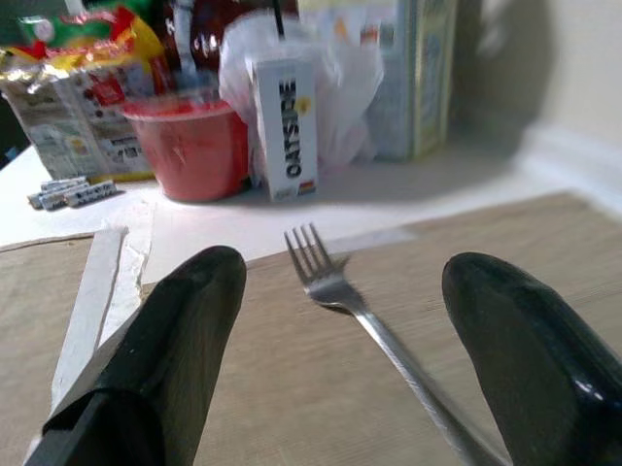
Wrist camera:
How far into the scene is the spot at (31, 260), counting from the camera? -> Depth: 295 millimetres.
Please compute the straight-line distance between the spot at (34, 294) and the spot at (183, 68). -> About 277 millimetres.
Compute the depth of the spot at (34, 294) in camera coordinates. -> That's 259 millimetres.
